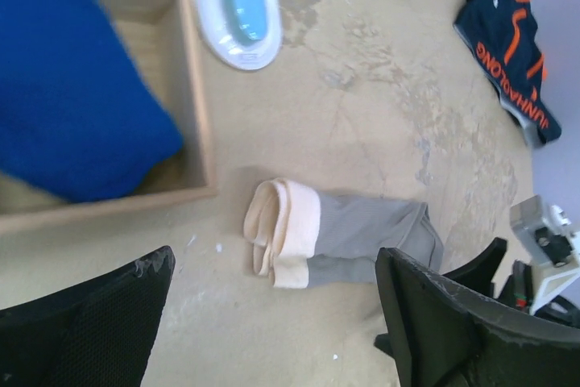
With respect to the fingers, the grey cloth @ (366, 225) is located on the right.
